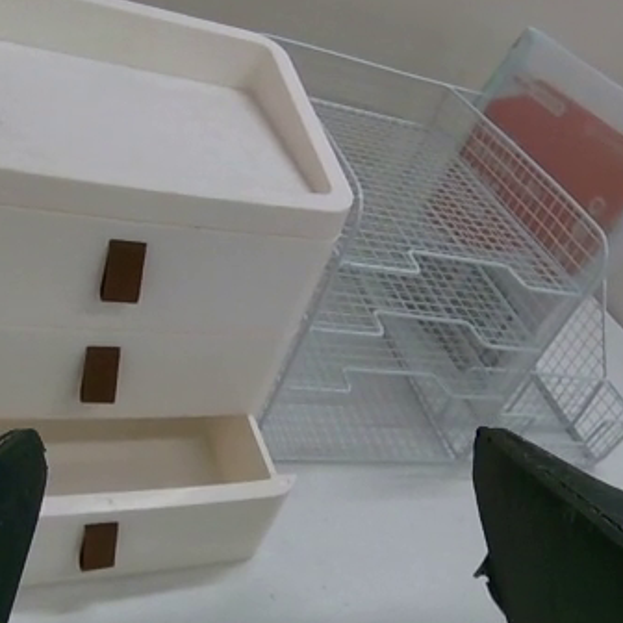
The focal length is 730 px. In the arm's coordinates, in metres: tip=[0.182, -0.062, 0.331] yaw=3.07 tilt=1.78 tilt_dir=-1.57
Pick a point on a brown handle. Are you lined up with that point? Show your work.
Brown handle: at (125, 256)
Spot straight below the gripper: below the picture
Error right in the picture ~ -0.045 m
Error up in the picture ~ 0.233 m
Picture right, in the arm's axes = (cos(yaw), sin(yaw)) = (cos(3.07), sin(3.07)) = (-0.997, 0.072)
Picture up, in the arm's axes = (-sin(yaw), cos(yaw)) = (-0.072, -0.997)
Move = error right * picture right + error up * picture up = -0.045 * (-0.997, 0.072) + 0.233 * (-0.072, -0.997) = (0.028, -0.236) m
New position = tip + move = (0.182, -0.062) + (0.028, -0.236) = (0.210, -0.298) m
Length of the move = sqrt(0.028**2 + (-0.236)**2) = 0.238 m
Lined up (within 0.02 m)? 0.238 >= 0.02, so no
